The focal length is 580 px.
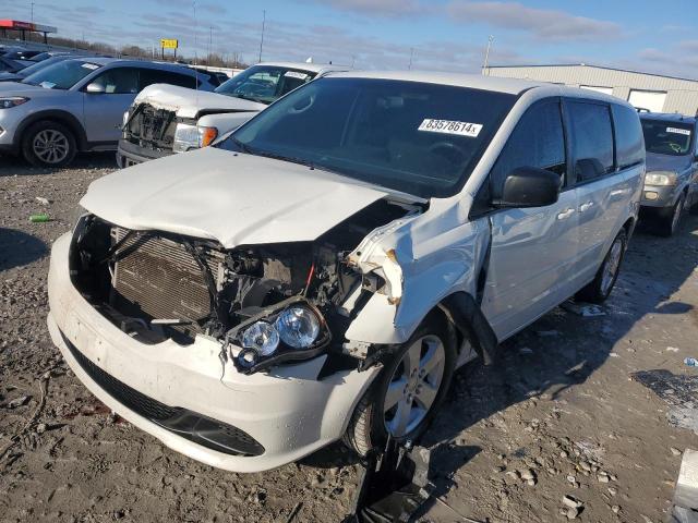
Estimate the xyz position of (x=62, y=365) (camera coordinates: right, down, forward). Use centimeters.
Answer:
(-169, 61, 345)

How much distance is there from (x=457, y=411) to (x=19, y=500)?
2278 millimetres

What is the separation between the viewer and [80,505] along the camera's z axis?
246cm

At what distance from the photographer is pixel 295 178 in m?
2.93

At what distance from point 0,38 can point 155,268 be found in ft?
166

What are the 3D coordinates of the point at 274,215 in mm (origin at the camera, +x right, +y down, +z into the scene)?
(-326, -202, 2551)

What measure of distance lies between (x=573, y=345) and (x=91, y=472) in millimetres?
3609

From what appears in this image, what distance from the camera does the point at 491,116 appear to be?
11.0ft

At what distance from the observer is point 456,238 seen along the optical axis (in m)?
2.84

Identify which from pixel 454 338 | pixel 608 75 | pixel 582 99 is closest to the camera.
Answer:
pixel 454 338

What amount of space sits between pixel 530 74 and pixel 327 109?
41.7m

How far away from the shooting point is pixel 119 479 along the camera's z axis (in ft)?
8.63

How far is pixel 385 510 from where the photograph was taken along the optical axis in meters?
2.53

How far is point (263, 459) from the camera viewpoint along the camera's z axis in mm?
2355

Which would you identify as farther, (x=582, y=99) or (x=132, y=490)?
(x=582, y=99)

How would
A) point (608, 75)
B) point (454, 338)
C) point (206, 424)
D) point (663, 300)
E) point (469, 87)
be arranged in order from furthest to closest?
point (608, 75), point (663, 300), point (469, 87), point (454, 338), point (206, 424)

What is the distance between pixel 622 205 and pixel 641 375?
1568mm

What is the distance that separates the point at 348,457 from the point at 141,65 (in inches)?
348

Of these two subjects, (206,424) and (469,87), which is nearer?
(206,424)

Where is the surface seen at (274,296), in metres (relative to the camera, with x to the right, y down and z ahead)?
(-0.32, 0.15, 2.54)

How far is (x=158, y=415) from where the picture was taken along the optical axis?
253 centimetres

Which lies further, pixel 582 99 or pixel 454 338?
pixel 582 99

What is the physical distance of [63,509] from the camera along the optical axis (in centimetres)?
243
